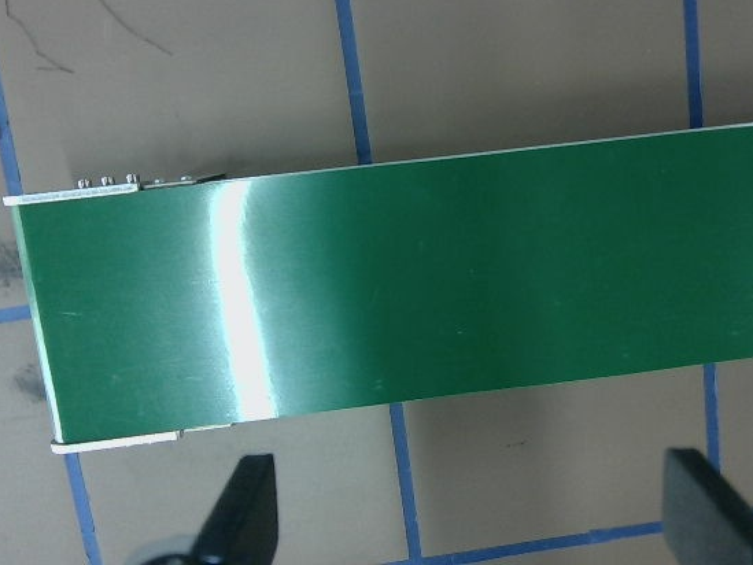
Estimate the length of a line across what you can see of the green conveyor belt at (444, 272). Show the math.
Real span: about 14.9 cm
Endpoints: (431, 161), (459, 392)
Span in the image = sqrt((459 - 431)^2 + (392 - 161)^2) = 233 px
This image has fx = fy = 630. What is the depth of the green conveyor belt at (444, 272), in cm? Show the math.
Depth = focal length * real span / span in the image = 630 * 14.9 / 233 = 40.3 cm
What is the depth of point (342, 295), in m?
0.397
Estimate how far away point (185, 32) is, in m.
0.435
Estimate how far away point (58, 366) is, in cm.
39.1
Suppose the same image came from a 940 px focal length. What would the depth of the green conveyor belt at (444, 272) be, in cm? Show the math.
Depth = focal length * real span / span in the image = 940 * 14.9 / 233 = 60.1 cm
